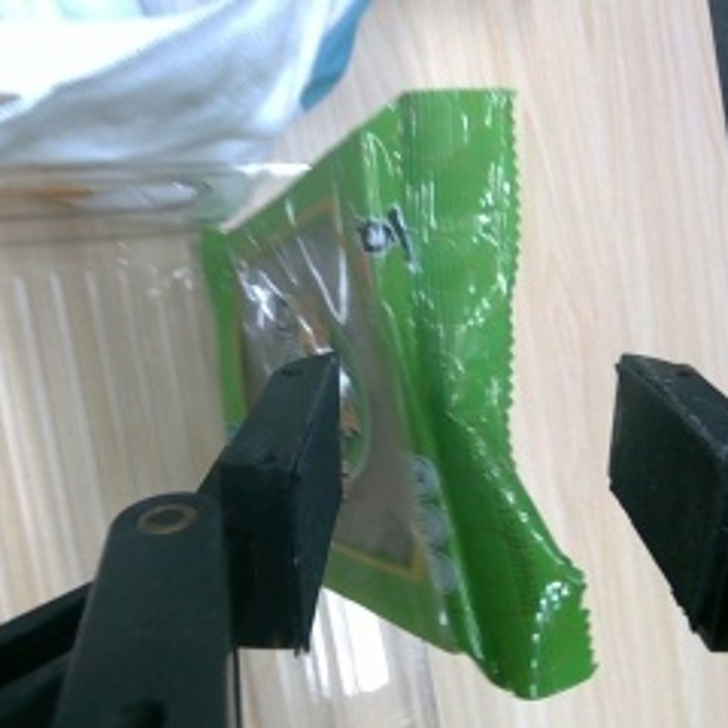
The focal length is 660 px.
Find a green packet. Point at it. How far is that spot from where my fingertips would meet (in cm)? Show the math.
Where the fingertips would meet: at (472, 402), depth ≈ 11.2 cm
Green packet: at (423, 304), depth ≈ 12.4 cm
Forward = object depth - fingertip depth = 12.4 - 11.2 = 1.2 cm
Right of the fingertips ≈ -0.8 cm
Down from the fingertips ≈ -1.8 cm
Total distance = √(forward² + right² + down²) = √(1.2² + (-0.8)² + (-1.8)²) = 2.3 cm
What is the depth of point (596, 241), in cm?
35.0
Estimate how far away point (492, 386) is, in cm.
12.7
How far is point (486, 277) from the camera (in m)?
0.13
